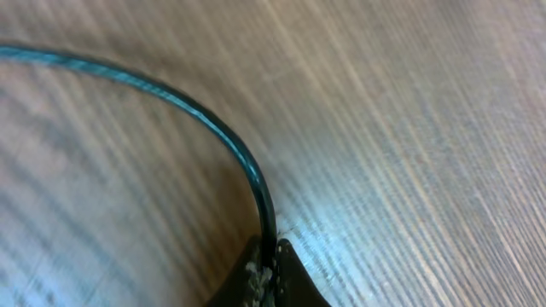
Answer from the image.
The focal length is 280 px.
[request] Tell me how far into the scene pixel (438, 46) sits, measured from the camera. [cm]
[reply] 12.4 cm
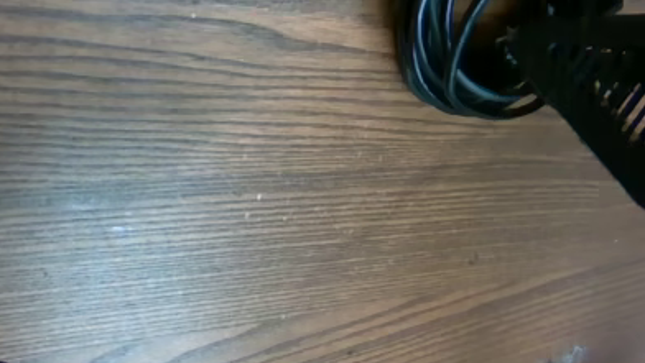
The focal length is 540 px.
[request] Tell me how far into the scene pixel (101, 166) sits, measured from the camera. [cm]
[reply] 21.3 cm
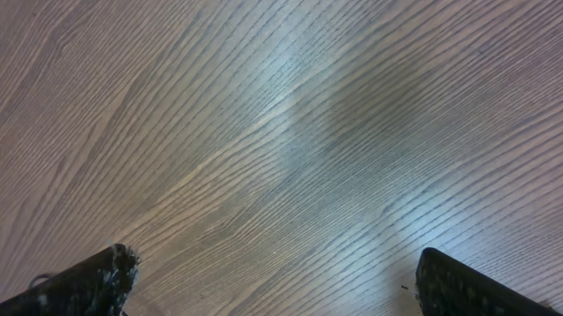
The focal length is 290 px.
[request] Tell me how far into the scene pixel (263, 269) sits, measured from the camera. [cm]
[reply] 36.7 cm
